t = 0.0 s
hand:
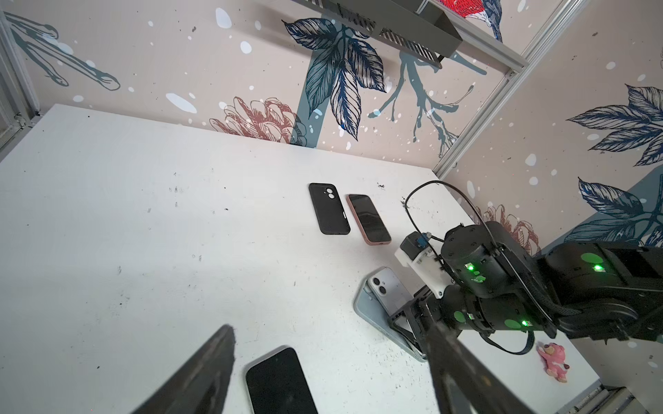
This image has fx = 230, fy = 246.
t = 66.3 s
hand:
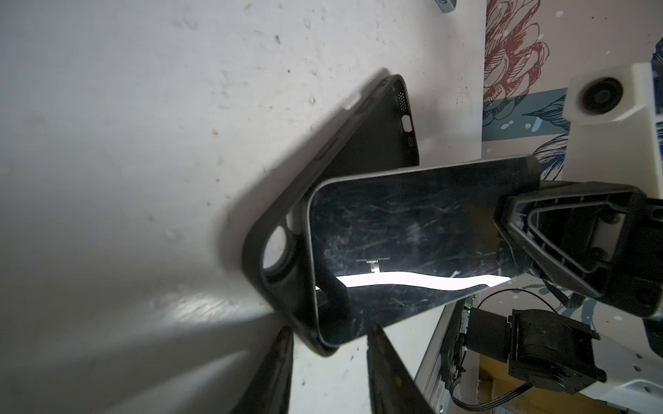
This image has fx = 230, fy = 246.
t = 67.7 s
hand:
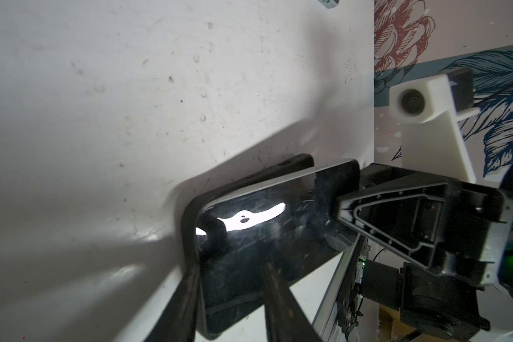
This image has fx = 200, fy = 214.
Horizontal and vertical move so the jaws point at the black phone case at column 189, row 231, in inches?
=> The move is 0.7 inches left and 0.6 inches up.
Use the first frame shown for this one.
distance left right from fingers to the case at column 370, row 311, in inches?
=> 3.0 inches right or so.
